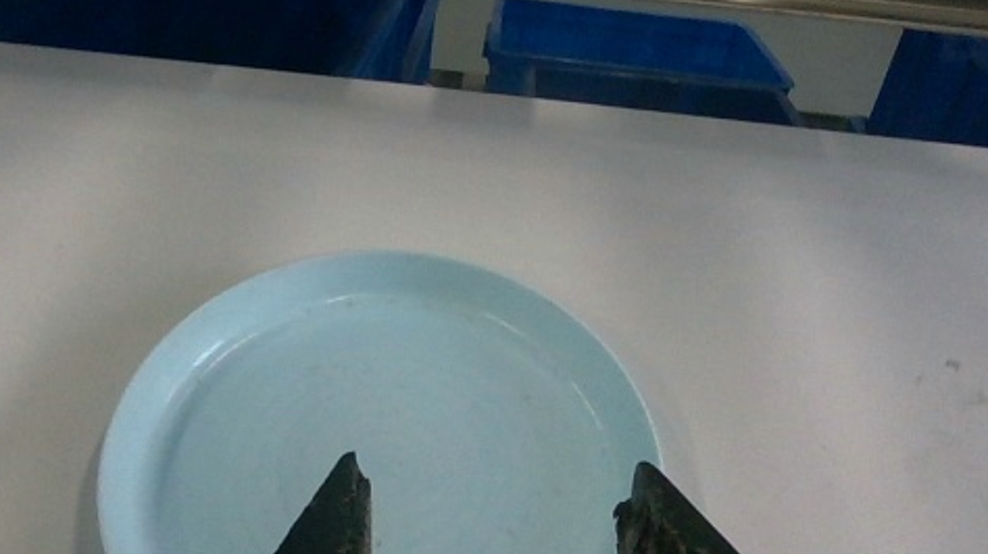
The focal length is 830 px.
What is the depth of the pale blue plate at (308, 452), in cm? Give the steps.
True size ~ 18.6 cm
Edges: (98, 486), (640, 400)
Apparent size = sqrt((640 - 98)**2 + (486 - 400)**2) = 549 px
Depth = focal length * true size / apparent size = 830 * 18.6 / 549 = 28.1 cm
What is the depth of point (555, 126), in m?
0.456
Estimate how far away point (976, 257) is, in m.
0.400
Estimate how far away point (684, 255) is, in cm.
38.6
